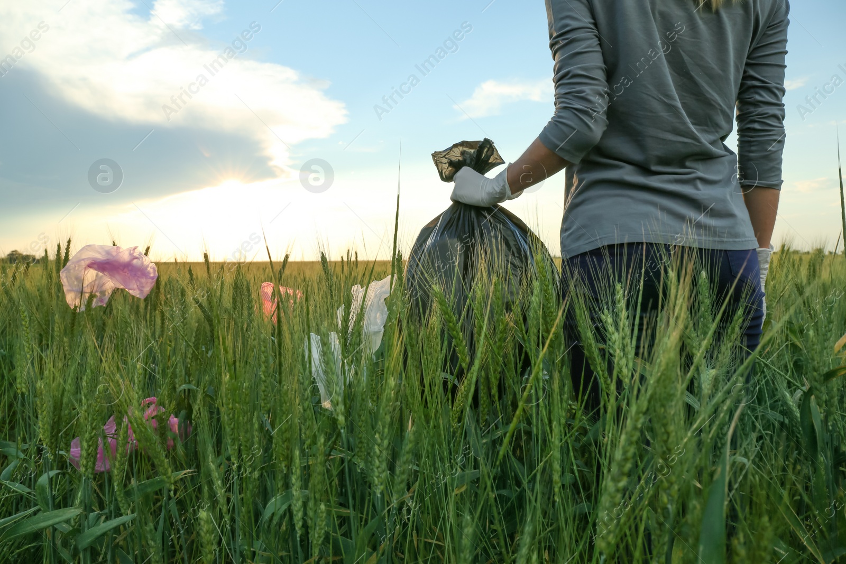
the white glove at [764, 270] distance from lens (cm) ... 158.3
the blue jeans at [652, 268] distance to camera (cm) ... 110.2
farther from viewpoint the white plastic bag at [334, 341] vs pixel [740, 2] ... white plastic bag at [334, 341]
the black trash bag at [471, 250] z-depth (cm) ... 138.0
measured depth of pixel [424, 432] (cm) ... 77.5
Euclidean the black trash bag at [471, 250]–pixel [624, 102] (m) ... 0.452
